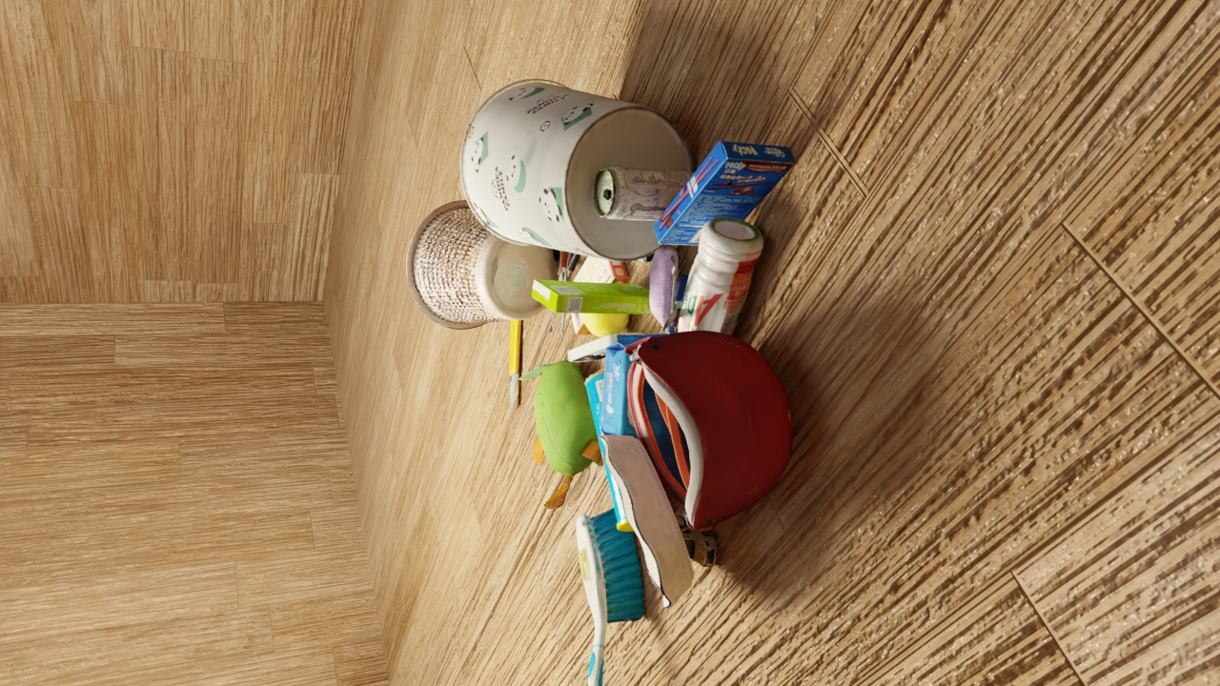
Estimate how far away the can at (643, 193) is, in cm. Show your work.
Edge pixels: (596, 176), (686, 182)
Physical span parallel to the image plane ≈ 10.3 cm
Span in pixels = √((686 - 596)² + (182 - 176)²) = 90 px
Focal length ≈ 870 px
Distance from the camera = focal length × physical span / span in pixels = 870 × 10.3 / 90 = 99.6 cm
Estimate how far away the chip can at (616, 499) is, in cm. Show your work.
Edge pixels: (593, 374), (622, 532)
Physical span parallel to the image plane ≈ 21.6 cm
Span in pixels = √((622 - 593)² + (532 - 374)²) = 161 px
Distance from the camera = focal length × physical span / span in pixels = 870 × 21.6 / 161 = 116.7 cm
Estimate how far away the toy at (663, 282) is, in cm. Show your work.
Edge pixels: (668, 245), (659, 325)
Physical span parallel to the image plane ≈ 10.0 cm
Span in pixels = √((668 - 659)² + (325 - 245)²) = 81 px
Distance from the camera = focal length × physical span / span in pixels = 870 × 10.0 / 81 = 107.4 cm
